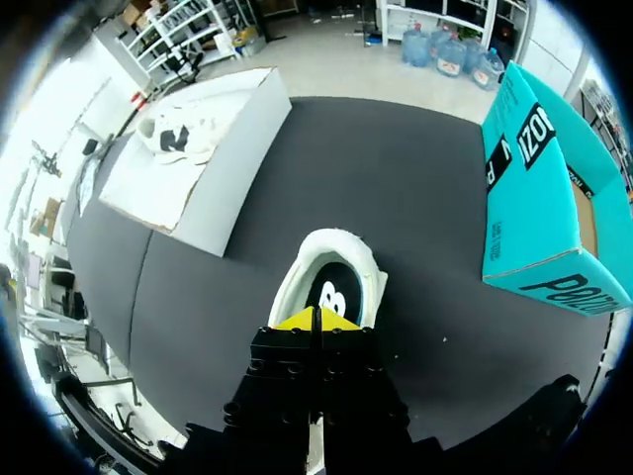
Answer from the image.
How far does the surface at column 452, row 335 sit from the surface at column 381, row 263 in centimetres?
12.8
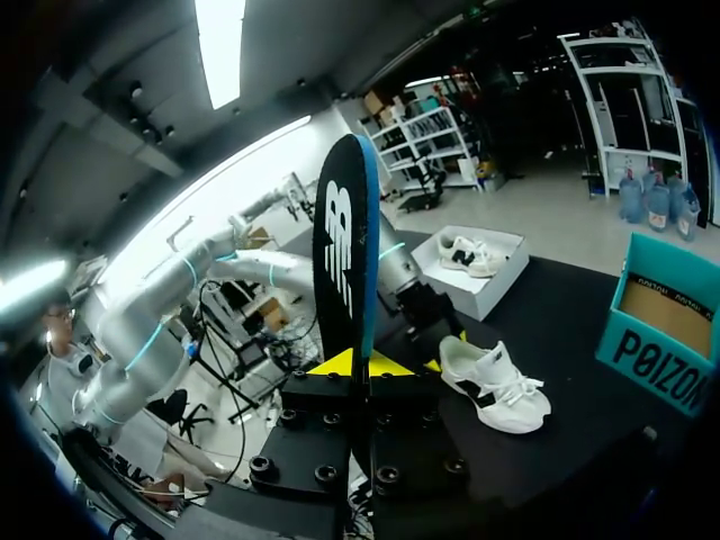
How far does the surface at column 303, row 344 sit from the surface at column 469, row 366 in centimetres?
193.3
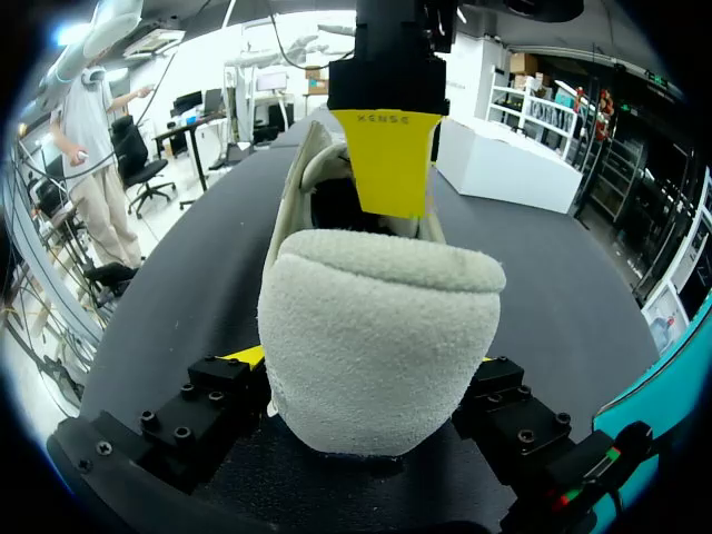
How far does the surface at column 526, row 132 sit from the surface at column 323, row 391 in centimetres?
456.5
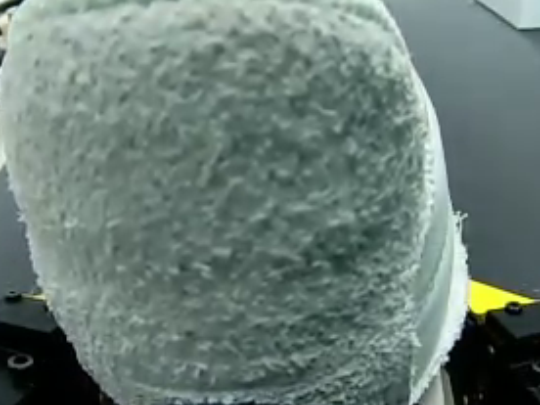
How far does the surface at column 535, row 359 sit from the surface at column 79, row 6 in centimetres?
9.4
